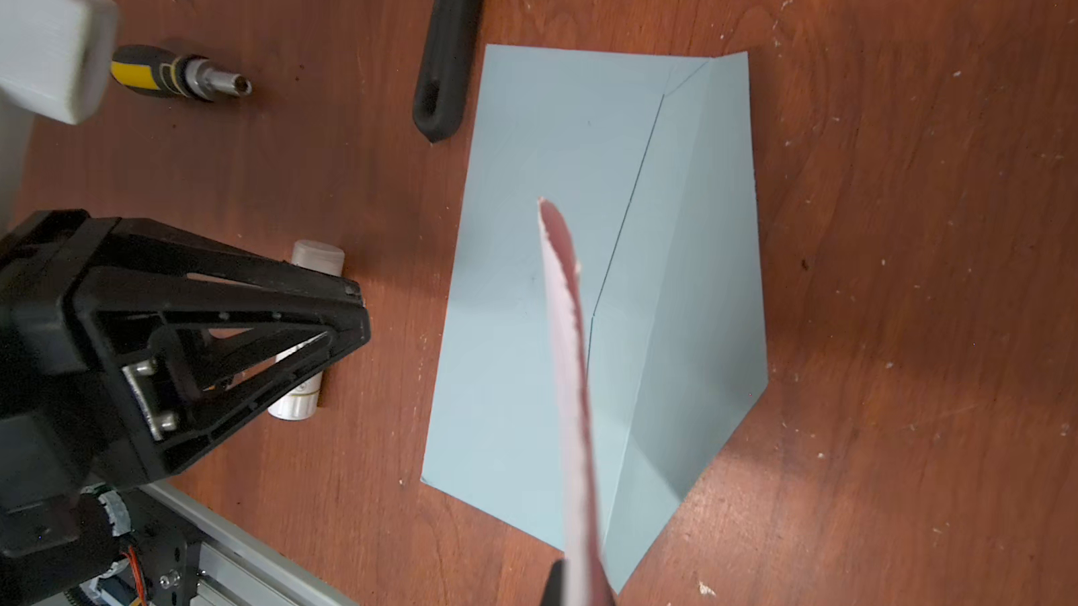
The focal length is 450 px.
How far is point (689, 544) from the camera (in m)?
0.205
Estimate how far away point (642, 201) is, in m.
0.201
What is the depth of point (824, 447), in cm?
18.1
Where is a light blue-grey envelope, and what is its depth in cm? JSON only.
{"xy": [608, 132], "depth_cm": 20.5}
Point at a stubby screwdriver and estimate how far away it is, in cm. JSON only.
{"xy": [146, 68], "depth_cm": 28.8}
